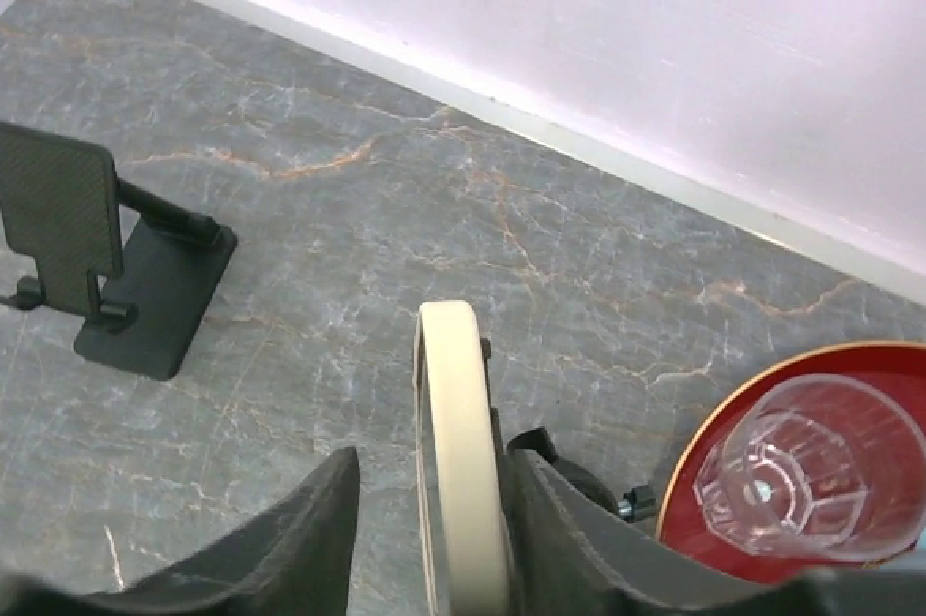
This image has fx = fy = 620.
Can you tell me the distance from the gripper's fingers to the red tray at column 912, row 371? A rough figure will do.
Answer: about 360 mm
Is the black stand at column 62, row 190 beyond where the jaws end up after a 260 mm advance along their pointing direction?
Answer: no
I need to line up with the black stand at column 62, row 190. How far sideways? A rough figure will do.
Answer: left: 186 mm
